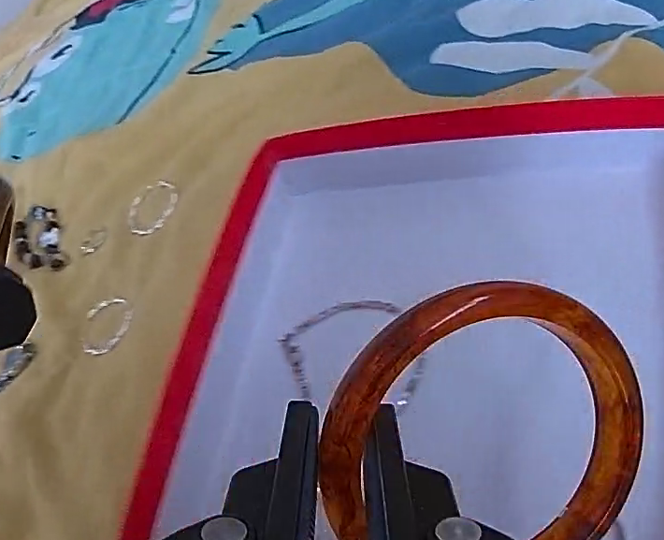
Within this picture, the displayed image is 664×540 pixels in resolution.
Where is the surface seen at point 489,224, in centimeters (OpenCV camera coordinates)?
(6.8, -2.0, 24.1)

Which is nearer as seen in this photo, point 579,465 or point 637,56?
point 579,465

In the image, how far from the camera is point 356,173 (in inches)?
10.74

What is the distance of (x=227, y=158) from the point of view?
0.349 meters

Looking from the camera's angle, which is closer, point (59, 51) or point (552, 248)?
point (552, 248)

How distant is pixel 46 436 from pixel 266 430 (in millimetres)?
146

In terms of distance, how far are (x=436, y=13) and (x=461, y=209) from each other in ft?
0.559

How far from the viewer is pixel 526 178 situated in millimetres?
243

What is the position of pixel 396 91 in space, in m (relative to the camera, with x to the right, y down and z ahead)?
(0.036, -0.101, 0.315)

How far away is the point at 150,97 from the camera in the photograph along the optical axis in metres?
0.455

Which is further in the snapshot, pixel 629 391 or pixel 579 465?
pixel 579 465

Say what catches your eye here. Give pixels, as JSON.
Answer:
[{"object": "amber bangle", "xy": [608, 384]}]

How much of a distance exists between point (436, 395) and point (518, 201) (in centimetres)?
9.2

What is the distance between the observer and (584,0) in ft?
0.945

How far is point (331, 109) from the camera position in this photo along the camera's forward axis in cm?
32.9

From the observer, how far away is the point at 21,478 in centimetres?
27.4

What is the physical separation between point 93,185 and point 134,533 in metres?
0.296

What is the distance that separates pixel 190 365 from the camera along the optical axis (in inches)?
8.96
